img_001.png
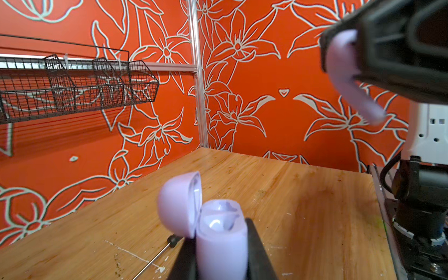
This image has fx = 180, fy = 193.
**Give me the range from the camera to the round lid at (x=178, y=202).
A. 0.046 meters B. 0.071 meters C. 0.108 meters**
B

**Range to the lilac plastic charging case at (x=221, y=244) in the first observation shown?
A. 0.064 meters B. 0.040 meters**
A

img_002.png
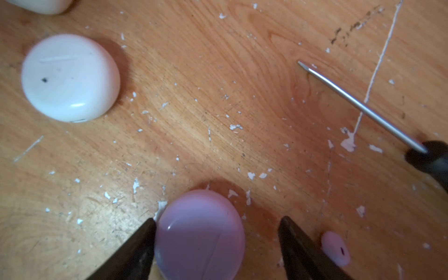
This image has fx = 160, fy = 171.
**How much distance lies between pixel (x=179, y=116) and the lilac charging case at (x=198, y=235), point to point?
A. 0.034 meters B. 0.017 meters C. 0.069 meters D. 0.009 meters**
C

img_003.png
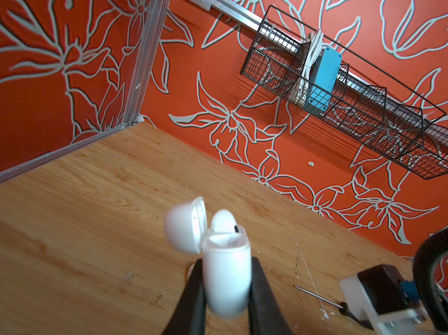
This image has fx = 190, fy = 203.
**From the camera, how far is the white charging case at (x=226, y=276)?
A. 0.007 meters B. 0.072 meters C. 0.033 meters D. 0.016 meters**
B

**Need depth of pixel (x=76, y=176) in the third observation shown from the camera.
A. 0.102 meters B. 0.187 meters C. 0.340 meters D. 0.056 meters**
C

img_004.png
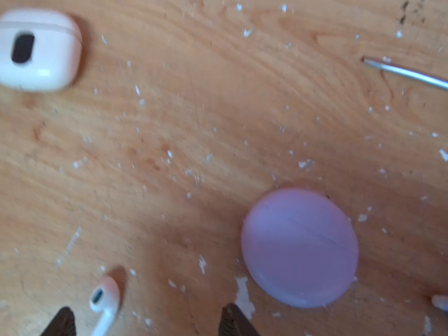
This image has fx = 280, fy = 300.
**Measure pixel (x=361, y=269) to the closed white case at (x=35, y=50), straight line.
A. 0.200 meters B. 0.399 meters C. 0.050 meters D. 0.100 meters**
A

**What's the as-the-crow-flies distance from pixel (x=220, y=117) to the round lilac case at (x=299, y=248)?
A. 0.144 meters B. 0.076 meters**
B

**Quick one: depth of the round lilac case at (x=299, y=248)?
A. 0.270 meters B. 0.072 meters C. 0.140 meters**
C

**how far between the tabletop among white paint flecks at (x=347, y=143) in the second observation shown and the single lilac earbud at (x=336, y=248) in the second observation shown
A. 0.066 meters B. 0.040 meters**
A

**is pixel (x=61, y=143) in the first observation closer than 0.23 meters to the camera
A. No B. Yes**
A

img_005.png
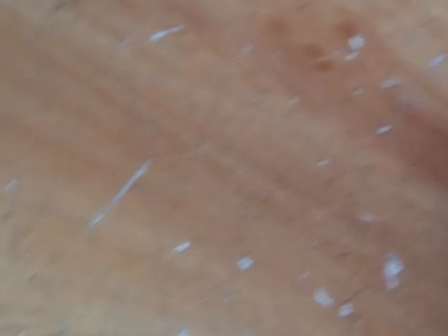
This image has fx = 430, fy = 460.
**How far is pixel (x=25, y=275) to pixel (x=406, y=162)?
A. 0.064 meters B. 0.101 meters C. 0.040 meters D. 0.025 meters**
B

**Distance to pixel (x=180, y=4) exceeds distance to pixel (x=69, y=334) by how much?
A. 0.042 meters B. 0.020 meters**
B

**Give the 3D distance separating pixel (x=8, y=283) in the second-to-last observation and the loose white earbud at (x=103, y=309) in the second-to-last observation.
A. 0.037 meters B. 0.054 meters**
B

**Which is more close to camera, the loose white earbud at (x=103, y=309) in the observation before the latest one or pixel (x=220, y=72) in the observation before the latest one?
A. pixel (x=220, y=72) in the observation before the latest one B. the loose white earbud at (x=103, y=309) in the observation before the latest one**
B

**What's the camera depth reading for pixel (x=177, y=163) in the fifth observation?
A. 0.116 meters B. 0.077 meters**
A

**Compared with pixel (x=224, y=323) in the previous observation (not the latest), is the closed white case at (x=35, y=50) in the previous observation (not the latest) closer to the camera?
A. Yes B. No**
B

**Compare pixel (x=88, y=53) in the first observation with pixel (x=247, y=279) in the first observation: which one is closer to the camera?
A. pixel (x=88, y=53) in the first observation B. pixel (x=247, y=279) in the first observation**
B

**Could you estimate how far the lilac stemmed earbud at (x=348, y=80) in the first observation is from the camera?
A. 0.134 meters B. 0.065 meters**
B

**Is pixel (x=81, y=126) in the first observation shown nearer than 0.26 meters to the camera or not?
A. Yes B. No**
B

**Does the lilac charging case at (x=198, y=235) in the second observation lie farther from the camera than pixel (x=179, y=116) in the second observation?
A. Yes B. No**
B

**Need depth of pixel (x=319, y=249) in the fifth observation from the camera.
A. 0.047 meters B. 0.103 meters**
B

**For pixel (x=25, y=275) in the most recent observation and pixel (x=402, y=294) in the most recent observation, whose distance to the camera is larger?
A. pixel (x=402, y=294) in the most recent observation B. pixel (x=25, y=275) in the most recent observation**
B

